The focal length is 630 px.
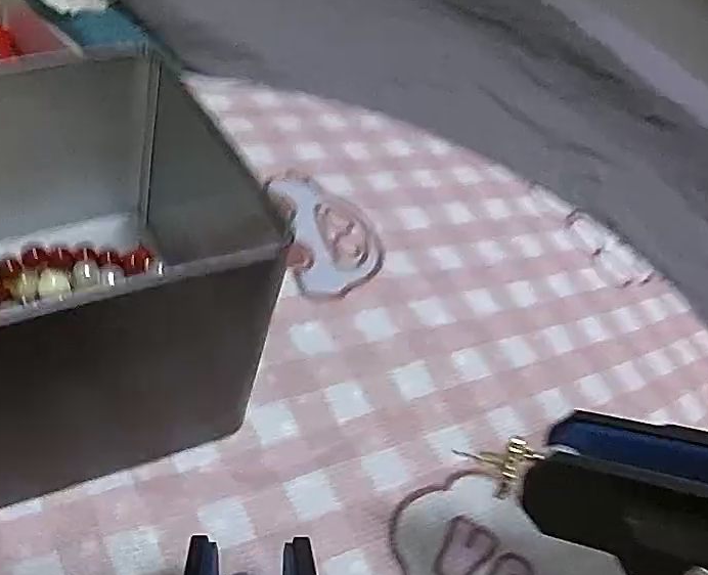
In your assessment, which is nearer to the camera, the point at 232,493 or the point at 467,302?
the point at 232,493

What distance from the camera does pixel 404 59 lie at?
879mm

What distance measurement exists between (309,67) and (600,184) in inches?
15.89

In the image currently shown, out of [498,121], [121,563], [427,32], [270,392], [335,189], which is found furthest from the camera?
[427,32]

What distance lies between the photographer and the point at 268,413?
0.172 metres

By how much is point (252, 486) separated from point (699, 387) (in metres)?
0.199

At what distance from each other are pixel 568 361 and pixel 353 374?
8.8 cm

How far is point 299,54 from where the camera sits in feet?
2.678

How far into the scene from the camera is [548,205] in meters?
0.303

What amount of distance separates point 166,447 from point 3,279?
6.6 centimetres

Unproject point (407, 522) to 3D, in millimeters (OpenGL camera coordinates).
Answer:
(16, -62, -160)

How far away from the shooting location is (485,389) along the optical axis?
0.203 m

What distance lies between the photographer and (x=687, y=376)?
246 mm

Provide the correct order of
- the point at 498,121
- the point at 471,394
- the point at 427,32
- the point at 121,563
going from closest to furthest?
the point at 121,563 → the point at 471,394 → the point at 498,121 → the point at 427,32

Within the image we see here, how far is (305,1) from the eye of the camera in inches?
37.07

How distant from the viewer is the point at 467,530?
0.164 m

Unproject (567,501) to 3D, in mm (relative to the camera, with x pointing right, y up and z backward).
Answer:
(41, -38, -108)

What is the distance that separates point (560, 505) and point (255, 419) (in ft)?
0.295

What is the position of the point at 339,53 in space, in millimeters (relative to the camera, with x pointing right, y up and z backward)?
(-11, 327, -844)

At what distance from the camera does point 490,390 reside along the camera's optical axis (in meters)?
0.203

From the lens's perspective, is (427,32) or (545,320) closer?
(545,320)

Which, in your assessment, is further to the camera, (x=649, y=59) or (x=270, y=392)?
(x=649, y=59)

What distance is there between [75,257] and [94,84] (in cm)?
5.1
